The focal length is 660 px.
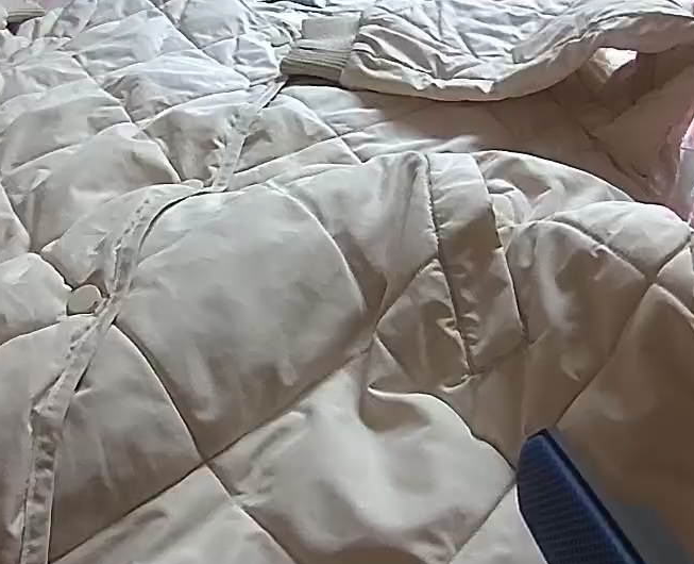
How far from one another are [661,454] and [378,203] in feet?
0.555

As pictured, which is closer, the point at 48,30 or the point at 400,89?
the point at 400,89

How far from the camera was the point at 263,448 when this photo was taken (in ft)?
0.811

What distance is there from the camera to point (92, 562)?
20.1 cm

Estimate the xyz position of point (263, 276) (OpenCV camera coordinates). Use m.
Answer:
(-0.034, -0.002, 0.264)

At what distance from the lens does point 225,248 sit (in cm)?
26.8

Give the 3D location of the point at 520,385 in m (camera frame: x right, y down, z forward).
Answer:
(0.071, 0.042, 0.259)

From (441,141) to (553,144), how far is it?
2.93 inches

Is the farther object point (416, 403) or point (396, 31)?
point (396, 31)

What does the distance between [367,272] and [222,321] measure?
0.073 m

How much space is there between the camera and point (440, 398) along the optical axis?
0.870ft

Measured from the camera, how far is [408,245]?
289 mm

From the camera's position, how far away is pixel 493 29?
18.58 inches

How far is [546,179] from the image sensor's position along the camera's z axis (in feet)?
1.070

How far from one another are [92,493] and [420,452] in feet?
0.394

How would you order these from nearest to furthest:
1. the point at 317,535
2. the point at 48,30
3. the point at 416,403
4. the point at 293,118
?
the point at 317,535 → the point at 416,403 → the point at 293,118 → the point at 48,30

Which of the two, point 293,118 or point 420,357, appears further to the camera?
point 293,118

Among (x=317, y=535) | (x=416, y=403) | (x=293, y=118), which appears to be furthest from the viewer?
(x=293, y=118)

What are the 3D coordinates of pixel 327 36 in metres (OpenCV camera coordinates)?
(-0.011, -0.191, 0.488)

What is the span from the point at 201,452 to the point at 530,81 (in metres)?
0.305

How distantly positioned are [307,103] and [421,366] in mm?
223

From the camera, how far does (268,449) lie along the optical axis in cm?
24.8

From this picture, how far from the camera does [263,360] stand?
25.3cm
